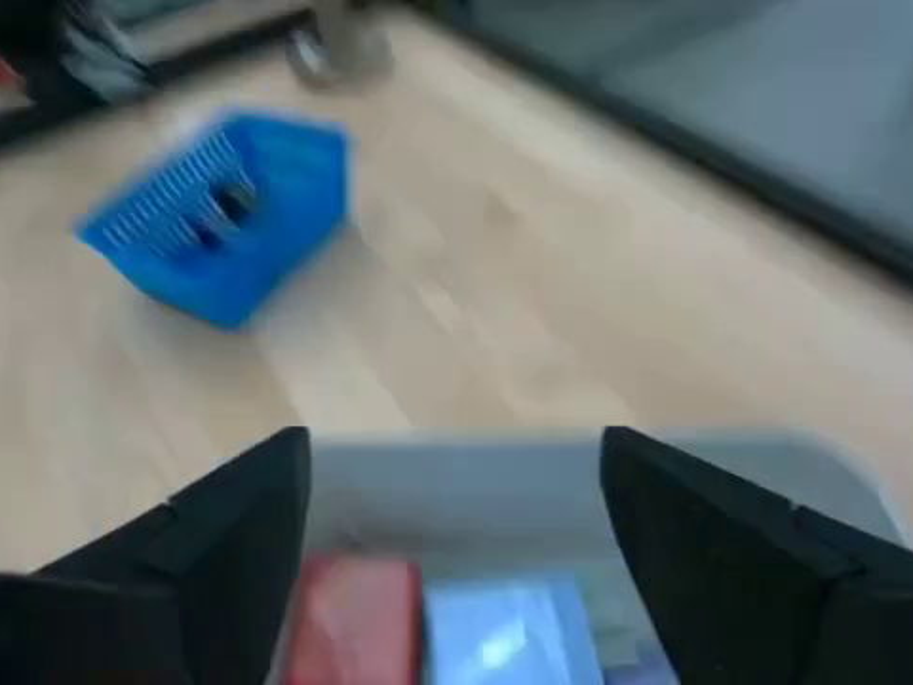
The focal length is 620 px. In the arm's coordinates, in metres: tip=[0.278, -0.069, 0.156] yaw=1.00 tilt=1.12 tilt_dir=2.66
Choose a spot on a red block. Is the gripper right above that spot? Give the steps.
Red block: at (356, 638)
Where the gripper would land: (501, 662)
Error right in the image ~ -0.047 m
Error up in the image ~ 0.008 m
Image right, in the arm's axes = (cos(yaw), sin(yaw)) = (cos(1.00), sin(1.00)) = (0.540, 0.841)
Image up, in the arm's axes = (-sin(yaw), cos(yaw)) = (-0.841, 0.540)
Move = error right * image right + error up * image up = -0.047 * (0.540, 0.841) + 0.008 * (-0.841, 0.540) = (-0.032, -0.035) m
New position = tip + move = (0.278, -0.069) + (-0.032, -0.035) = (0.246, -0.104) m
Distance to move = sqrt((-0.032)**2 + (-0.035)**2) = 0.047 m
Lined up (within 0.02 m)? 0.047 >= 0.02, so no
